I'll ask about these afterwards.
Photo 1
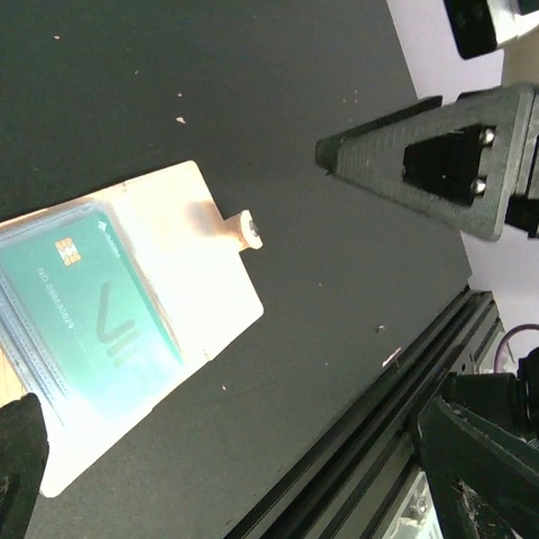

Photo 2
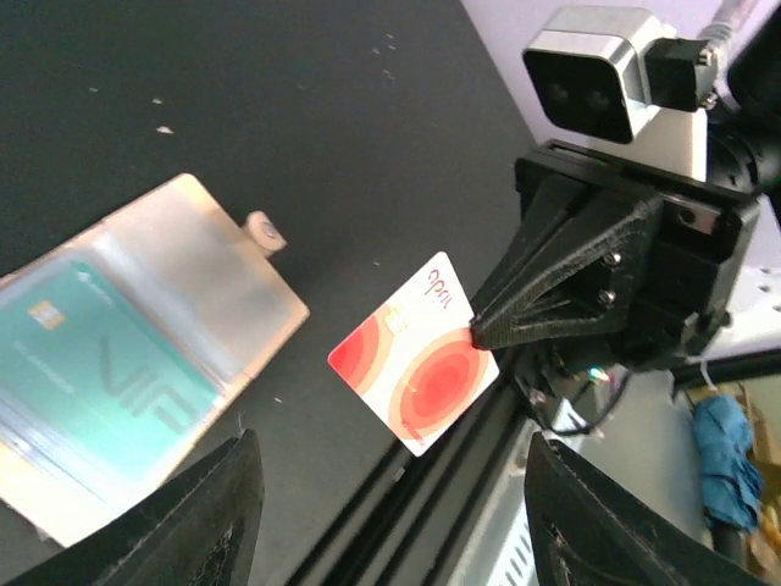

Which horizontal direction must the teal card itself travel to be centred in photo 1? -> Right
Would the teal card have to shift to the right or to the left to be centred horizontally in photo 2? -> Right
